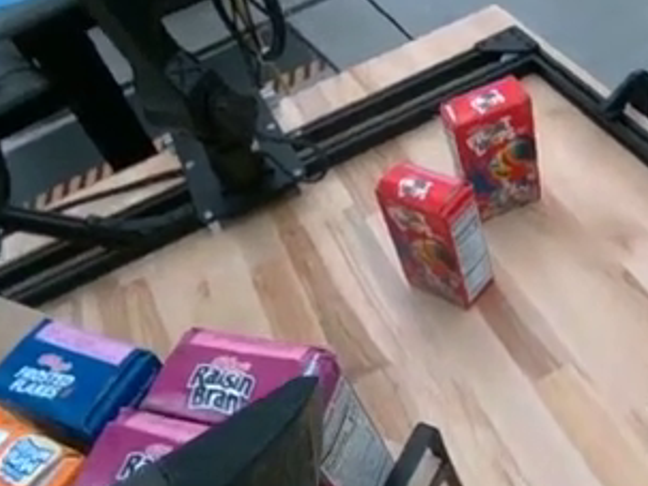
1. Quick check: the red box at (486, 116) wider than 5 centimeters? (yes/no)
yes
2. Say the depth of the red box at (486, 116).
60.5 centimeters
